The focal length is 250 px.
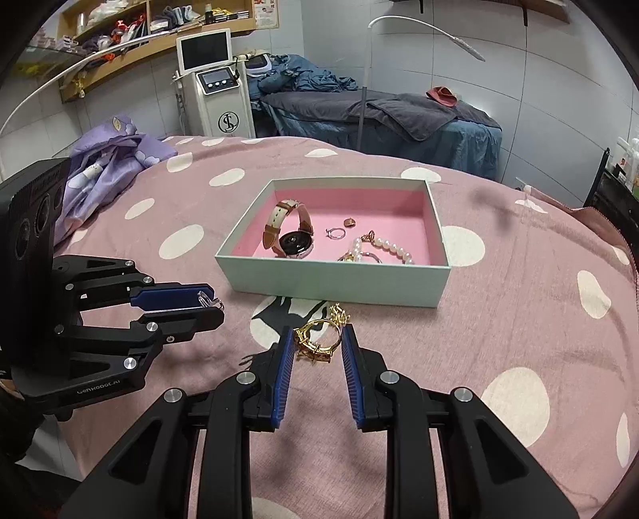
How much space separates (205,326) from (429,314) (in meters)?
0.17

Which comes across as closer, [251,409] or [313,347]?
[251,409]

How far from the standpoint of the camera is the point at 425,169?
1.263 feet

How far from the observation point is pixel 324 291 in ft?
0.68

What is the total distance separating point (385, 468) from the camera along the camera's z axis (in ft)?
0.36

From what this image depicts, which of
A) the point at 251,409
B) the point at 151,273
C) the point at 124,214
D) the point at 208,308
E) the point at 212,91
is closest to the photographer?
the point at 251,409

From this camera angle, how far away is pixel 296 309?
0.22 metres

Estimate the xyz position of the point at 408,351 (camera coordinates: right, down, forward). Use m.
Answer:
(0.068, 0.062, 0.171)

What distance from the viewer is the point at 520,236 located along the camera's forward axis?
231 mm

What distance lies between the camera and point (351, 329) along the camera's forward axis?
0.375 feet

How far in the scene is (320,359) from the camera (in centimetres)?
17.5

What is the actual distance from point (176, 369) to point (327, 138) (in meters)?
1.17

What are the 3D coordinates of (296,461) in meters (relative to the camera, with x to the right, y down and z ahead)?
(-0.014, 0.122, 0.119)

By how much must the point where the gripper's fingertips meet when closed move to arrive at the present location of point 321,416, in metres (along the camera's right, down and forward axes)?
(0.001, 0.062, 0.014)

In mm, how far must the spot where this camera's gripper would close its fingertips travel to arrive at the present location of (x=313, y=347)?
56

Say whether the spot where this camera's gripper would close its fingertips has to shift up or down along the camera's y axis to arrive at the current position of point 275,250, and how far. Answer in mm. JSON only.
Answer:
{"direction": "up", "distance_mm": 56}

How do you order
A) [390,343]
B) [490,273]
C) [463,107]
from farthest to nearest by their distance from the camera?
[463,107] → [490,273] → [390,343]

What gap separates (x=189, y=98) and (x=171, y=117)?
464mm

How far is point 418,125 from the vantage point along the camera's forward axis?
2.166 feet

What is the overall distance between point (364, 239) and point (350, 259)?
0.04m

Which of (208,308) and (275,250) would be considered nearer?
(208,308)

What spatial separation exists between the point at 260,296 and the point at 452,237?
0.22m

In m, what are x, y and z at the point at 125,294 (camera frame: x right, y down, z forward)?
(-0.133, 0.018, 0.128)

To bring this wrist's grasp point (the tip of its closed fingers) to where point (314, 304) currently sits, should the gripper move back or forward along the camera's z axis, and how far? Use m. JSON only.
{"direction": "forward", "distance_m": 0.089}

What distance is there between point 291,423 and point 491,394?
0.471 feet

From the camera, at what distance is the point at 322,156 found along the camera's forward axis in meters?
0.45

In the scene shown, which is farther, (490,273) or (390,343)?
(490,273)
